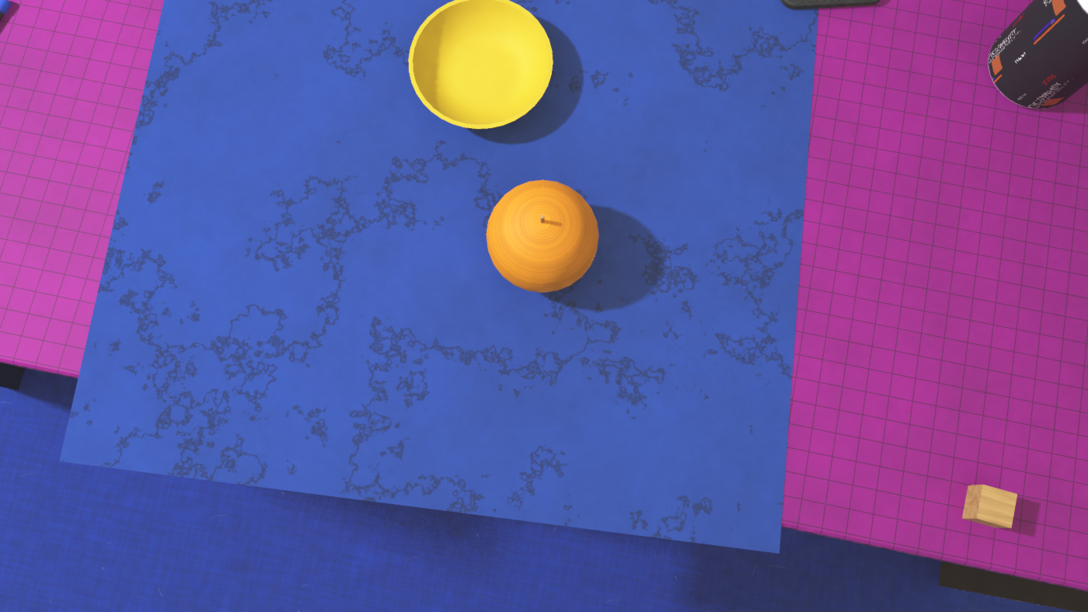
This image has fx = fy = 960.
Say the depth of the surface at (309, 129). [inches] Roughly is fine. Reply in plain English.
Somewhere near 27 inches.
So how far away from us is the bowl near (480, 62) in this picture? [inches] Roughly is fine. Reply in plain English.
It's 28 inches away.
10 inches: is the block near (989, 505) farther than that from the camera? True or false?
true
